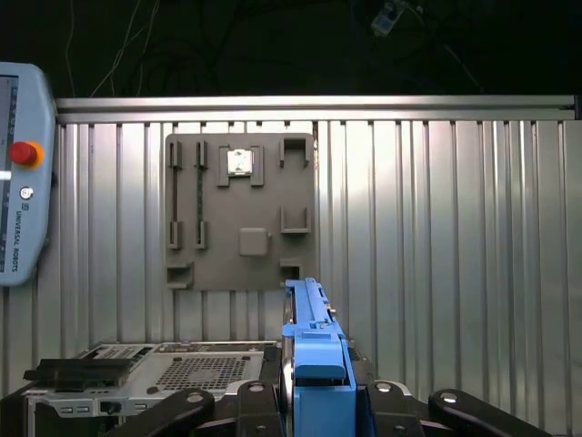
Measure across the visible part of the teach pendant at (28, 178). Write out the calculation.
Real size: about 28.7 cm
Edge pixels: (28, 64), (28, 279)
Size in the image = 279 - 64 = 215 px
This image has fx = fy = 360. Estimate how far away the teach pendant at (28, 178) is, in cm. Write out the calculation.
Distance = focal length * real size / size in the image = 360 * 28.7 / 215 = 48.1 cm
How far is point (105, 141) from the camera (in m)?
0.508
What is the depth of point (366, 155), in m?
0.516
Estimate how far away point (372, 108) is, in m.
0.521
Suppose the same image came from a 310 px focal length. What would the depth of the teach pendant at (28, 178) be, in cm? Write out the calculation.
Distance = focal length * real size / size in the image = 310 * 28.7 / 215 = 41.4 cm
